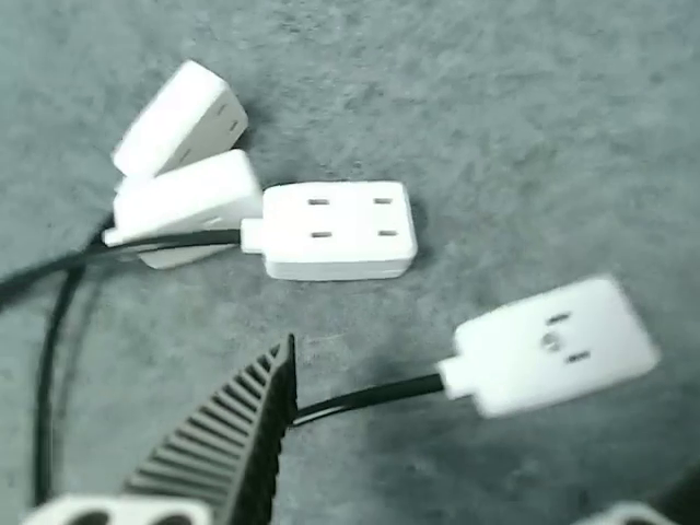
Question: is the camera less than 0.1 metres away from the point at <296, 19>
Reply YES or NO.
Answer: NO

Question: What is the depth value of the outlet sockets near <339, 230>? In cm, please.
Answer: 16.6 centimetres

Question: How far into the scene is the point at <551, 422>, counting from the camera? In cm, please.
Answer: 15.5 centimetres

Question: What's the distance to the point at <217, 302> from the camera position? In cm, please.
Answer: 18.6 centimetres

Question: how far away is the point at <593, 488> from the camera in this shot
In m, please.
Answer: 0.146 metres

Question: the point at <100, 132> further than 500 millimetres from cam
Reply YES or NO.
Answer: NO

